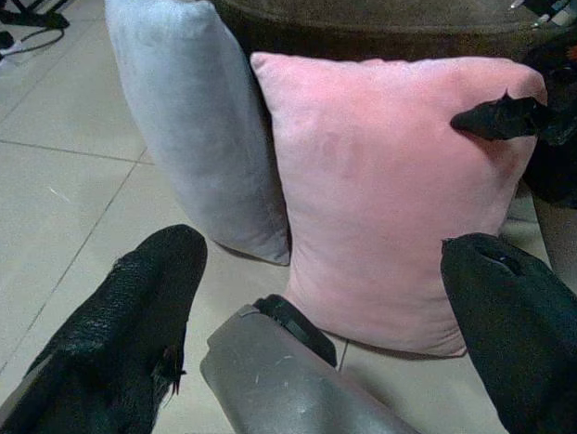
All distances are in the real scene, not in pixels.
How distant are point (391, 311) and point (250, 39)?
1.194 ft

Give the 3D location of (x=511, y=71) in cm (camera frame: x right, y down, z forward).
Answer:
(17.1, -11.2, 28.5)

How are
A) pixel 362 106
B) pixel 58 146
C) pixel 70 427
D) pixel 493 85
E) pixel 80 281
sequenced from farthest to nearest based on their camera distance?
1. pixel 58 146
2. pixel 80 281
3. pixel 362 106
4. pixel 493 85
5. pixel 70 427

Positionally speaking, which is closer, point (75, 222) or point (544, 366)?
point (544, 366)

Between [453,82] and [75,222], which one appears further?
[75,222]

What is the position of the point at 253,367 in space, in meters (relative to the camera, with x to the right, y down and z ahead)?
(-0.020, 0.089, 0.223)

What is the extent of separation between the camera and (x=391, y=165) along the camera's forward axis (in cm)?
33.9

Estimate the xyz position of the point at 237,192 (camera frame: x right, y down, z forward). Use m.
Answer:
(-0.071, -0.033, 0.525)

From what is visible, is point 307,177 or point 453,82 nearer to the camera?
point 453,82

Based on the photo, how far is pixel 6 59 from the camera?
130.8cm

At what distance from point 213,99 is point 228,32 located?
7.2 cm

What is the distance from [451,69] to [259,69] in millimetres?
190

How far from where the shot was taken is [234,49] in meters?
0.414

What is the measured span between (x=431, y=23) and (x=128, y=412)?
14.35 inches

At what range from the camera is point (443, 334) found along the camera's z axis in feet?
1.531

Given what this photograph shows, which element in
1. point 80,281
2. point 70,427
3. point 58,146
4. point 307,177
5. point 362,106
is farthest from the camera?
point 58,146

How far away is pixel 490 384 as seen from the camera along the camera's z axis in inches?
3.21

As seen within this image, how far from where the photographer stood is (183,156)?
485 mm

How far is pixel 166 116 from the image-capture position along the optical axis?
0.449 meters

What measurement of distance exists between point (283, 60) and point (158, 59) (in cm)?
13.6

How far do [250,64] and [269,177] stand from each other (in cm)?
15.3

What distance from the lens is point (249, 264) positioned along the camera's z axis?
68.1 centimetres

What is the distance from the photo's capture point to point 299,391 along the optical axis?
0.640ft
